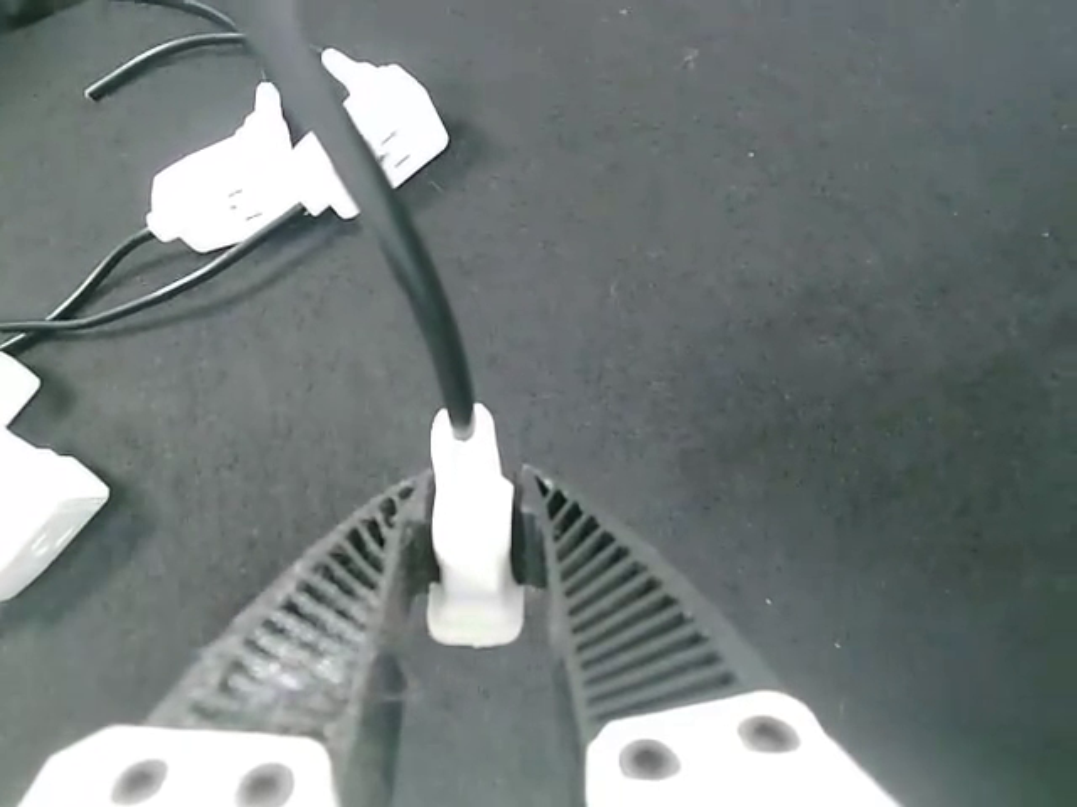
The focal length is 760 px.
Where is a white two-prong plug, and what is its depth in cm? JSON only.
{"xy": [472, 547], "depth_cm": 12.3}
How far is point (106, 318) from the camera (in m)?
0.28
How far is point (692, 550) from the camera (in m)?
0.21
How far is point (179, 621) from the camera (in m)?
0.23
